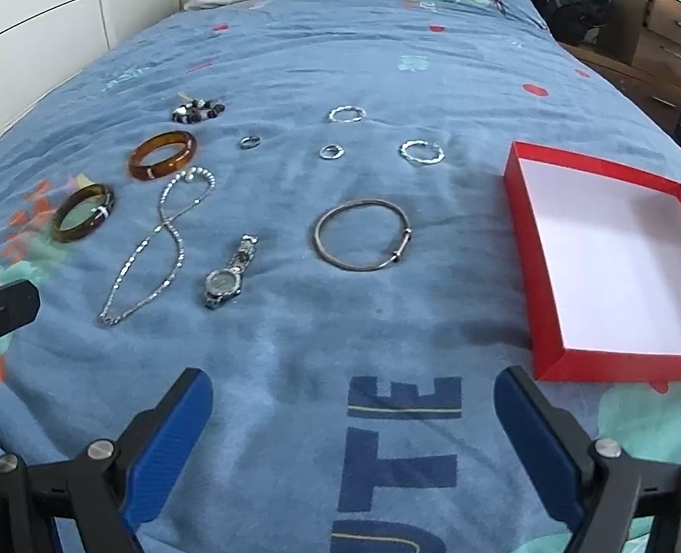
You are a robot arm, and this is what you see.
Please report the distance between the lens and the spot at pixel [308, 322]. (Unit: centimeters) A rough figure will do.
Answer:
Roughly 22 cm.
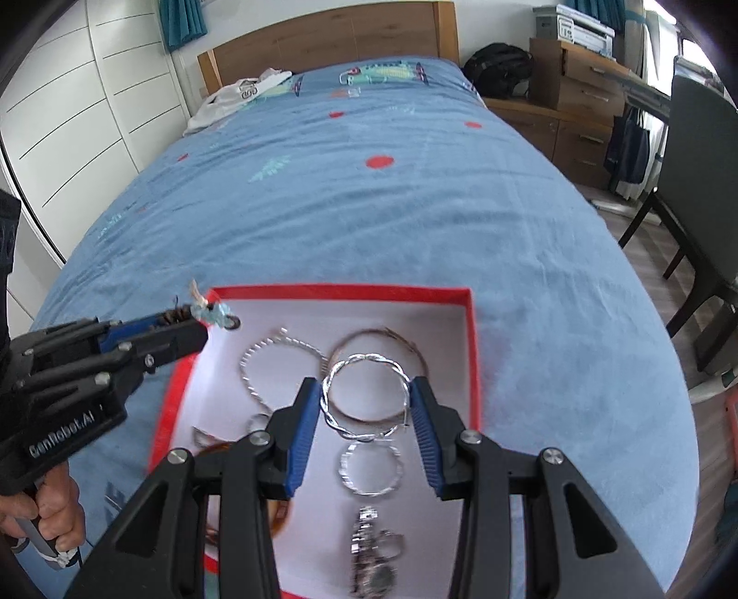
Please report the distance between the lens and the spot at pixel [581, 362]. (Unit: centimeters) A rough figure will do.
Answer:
Roughly 16 cm.
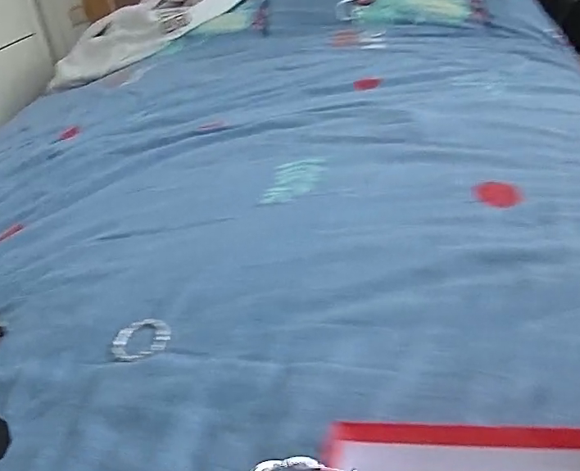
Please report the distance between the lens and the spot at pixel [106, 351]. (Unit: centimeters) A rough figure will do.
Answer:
Roughly 34 cm.
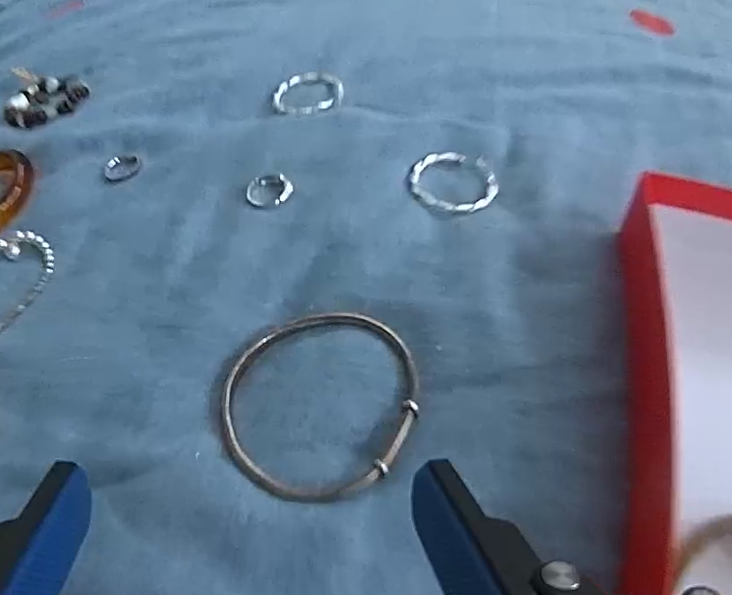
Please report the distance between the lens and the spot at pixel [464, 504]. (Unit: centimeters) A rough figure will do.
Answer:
Roughly 9 cm.
